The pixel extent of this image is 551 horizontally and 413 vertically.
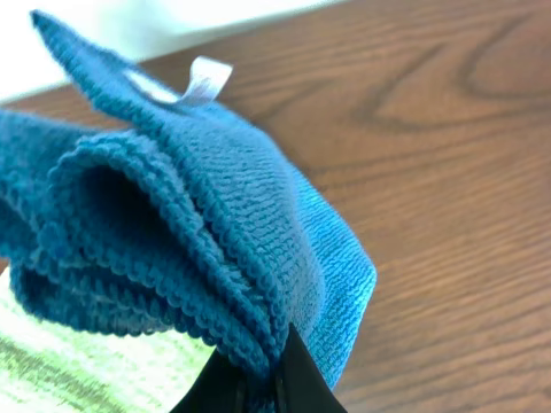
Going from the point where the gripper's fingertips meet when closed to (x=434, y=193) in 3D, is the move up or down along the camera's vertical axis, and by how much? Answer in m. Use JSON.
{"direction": "up", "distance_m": 0.044}

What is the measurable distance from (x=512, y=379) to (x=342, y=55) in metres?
0.279

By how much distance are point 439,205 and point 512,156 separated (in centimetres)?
7.8

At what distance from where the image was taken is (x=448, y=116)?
312mm

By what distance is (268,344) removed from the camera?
0.074 meters

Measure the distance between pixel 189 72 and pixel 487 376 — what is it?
1.055 ft

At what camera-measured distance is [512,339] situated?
0.279 m

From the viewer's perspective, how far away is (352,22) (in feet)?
1.055

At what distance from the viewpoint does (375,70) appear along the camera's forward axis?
1.031ft

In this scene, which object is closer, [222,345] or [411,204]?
[222,345]

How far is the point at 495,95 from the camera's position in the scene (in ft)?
1.049

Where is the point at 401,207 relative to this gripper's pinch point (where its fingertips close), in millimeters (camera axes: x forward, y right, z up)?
(197, 102, 33)

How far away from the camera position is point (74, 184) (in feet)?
0.233

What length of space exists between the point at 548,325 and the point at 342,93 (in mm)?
235

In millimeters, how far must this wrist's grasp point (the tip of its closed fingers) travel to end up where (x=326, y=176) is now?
209

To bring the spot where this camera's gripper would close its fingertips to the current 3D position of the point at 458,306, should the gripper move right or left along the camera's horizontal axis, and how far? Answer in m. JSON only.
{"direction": "right", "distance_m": 0.140}

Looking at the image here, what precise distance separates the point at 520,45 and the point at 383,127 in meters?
0.151

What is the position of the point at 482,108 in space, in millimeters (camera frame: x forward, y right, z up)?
(316, 172, 82)

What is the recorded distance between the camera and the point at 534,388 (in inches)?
10.78

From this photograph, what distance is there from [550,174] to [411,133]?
11.8 cm

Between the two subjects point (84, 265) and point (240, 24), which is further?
point (240, 24)

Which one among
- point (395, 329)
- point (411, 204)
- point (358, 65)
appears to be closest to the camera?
point (395, 329)

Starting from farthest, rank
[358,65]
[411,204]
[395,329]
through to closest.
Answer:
[358,65] → [411,204] → [395,329]

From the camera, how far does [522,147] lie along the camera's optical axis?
31.2 cm

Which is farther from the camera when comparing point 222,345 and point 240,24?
point 240,24

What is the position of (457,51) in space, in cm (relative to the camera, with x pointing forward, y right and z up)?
(32.5, 15.6, 13.3)

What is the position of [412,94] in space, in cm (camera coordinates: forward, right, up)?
(31.3, 11.3, 9.3)
